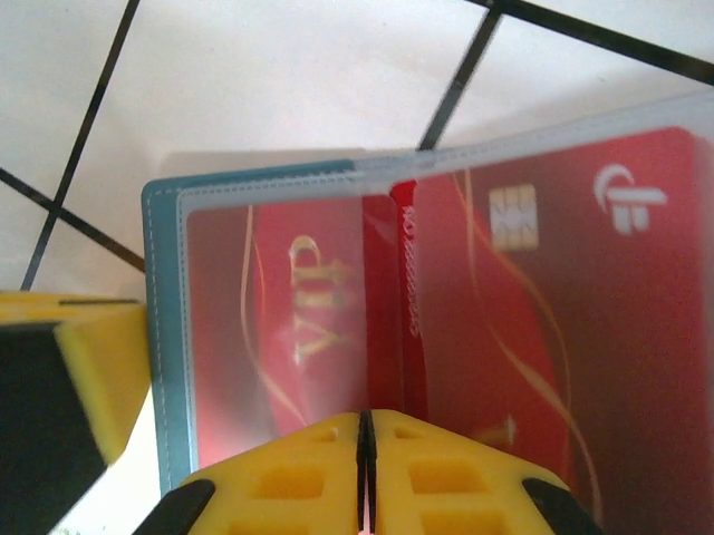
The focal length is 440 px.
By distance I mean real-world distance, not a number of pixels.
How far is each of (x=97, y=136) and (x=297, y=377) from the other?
0.098 meters

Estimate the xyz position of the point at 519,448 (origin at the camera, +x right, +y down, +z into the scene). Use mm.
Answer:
(33, 36, 89)

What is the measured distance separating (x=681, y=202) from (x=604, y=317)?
0.024m

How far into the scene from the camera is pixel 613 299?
0.082 meters

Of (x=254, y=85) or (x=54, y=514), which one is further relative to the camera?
(x=254, y=85)

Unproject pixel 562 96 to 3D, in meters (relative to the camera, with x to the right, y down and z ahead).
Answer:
(0.045, -0.039, 0.096)

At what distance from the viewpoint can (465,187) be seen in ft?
0.305

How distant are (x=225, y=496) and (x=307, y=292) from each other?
4.9 centimetres

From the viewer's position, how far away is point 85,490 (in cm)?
9.2

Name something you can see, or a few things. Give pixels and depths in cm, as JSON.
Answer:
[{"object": "red card", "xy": [391, 302], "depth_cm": 9.9}, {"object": "holder", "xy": [162, 290], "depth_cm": 11.3}]

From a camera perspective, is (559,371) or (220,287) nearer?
(559,371)

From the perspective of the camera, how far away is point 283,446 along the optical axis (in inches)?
2.92

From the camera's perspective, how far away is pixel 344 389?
0.100 meters

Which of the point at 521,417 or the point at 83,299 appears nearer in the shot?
the point at 521,417

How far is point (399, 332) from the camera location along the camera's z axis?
99 millimetres

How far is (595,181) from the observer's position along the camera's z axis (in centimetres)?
8.3

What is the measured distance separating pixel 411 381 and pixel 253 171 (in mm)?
63

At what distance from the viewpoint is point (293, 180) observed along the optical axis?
0.103 m
